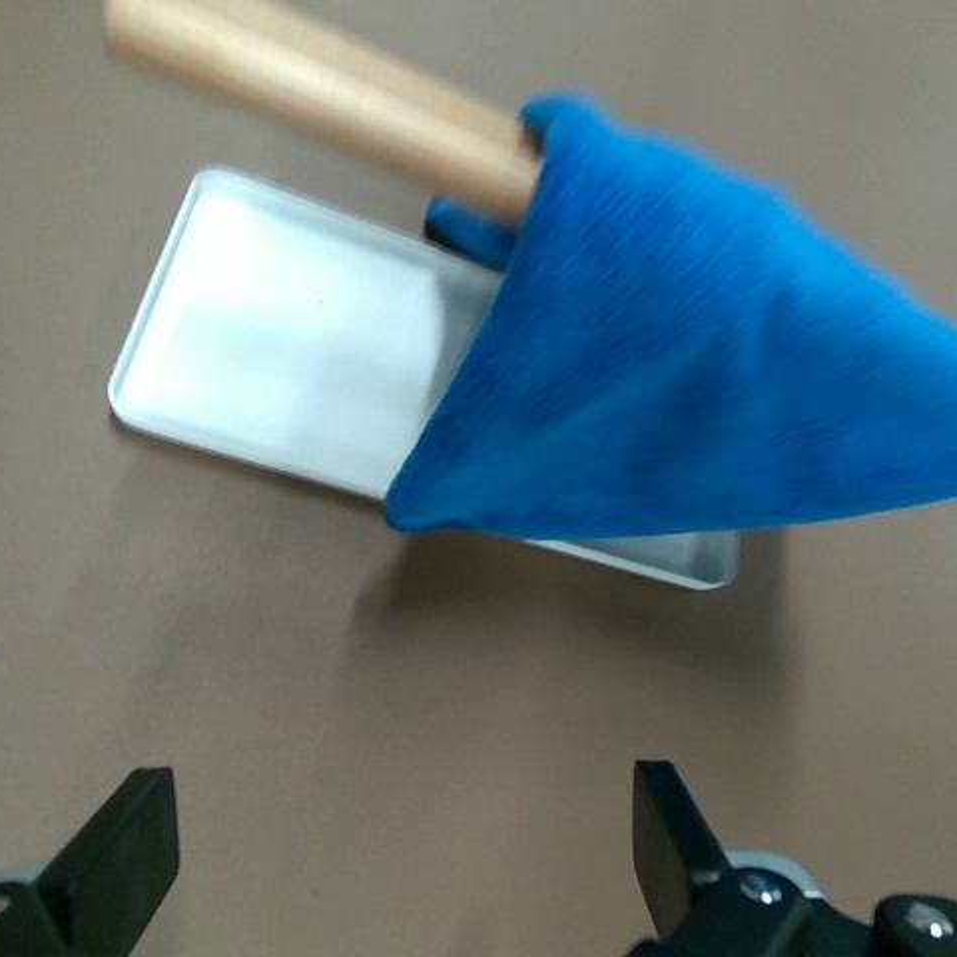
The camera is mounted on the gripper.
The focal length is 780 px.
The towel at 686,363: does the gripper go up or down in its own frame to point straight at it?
It's up.

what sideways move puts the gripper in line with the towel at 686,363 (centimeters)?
Roughly 6.5 cm to the right.

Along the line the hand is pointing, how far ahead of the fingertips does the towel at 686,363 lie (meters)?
I'd say 0.028 m.

